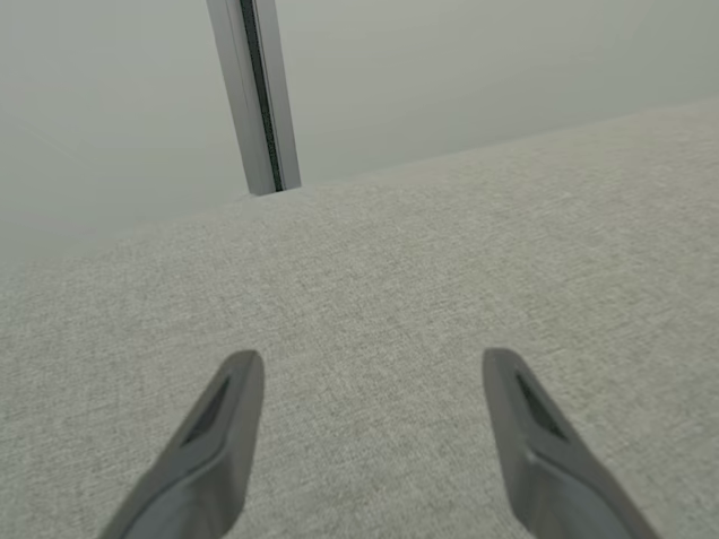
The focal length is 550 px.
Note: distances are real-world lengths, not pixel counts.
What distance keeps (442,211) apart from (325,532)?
0.186m

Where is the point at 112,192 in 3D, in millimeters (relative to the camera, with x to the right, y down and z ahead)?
(-272, -84, 629)

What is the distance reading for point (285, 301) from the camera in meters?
0.222

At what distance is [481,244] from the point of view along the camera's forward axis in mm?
245

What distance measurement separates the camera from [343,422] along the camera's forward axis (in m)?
0.161

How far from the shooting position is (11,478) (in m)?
0.156

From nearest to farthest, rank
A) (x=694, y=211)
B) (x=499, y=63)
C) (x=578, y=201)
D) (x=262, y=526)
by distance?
(x=262, y=526)
(x=694, y=211)
(x=578, y=201)
(x=499, y=63)

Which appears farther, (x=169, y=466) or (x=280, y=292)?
(x=280, y=292)

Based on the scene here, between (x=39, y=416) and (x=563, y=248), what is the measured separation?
207 millimetres

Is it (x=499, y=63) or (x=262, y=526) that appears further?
(x=499, y=63)

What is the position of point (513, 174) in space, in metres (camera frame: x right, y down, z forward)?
(0.088, -0.055, 0.322)

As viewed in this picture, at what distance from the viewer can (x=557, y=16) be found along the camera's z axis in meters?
0.693

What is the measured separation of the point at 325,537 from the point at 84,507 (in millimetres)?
67

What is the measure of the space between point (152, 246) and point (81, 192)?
384 mm

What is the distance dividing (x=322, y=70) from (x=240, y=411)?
1.972 feet

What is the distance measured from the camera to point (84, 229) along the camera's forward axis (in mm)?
633

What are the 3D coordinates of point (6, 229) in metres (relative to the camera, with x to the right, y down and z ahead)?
(-0.378, -0.042, 0.608)

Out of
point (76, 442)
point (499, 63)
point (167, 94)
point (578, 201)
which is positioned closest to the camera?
point (76, 442)

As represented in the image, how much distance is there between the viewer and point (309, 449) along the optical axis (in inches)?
6.02

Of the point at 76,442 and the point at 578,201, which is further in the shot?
the point at 578,201

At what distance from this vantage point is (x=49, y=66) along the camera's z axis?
55.5cm

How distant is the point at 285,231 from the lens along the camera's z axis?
289mm

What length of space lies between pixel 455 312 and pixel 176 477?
144 millimetres
